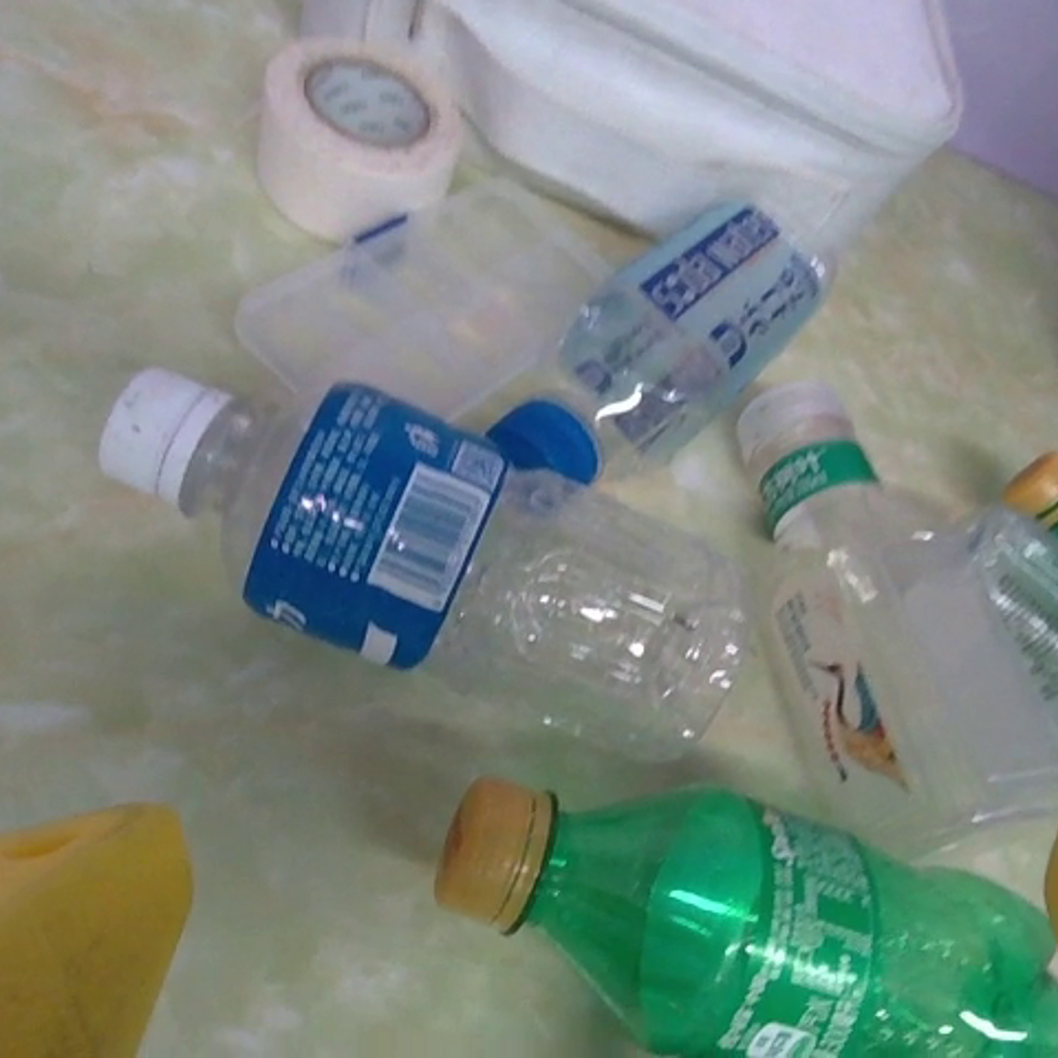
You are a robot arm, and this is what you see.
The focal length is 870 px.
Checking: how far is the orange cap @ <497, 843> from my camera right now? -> 18.4 centimeters
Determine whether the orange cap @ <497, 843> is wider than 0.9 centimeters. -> Yes
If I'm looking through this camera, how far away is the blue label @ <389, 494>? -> 19.4 centimeters
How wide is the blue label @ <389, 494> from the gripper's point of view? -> 4.4 centimeters
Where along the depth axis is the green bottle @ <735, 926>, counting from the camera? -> 18.1 centimeters
